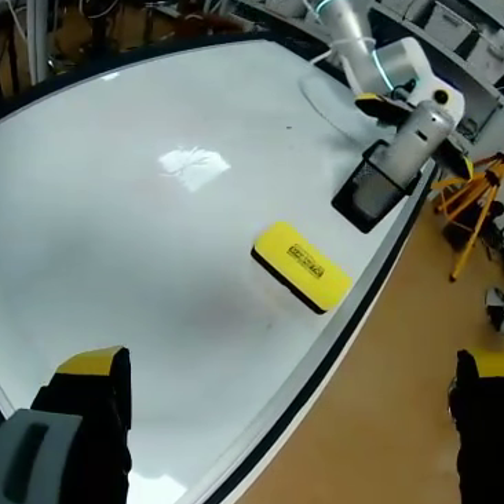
What is the real-world size of the yellow eraser at (294, 262) at its longest?
a. 20.9 centimetres b. 10.8 centimetres
Answer: b
Please report the distance between the lens and the yellow eraser at (294, 262).
a. 30.7 centimetres b. 66.2 centimetres
Answer: a
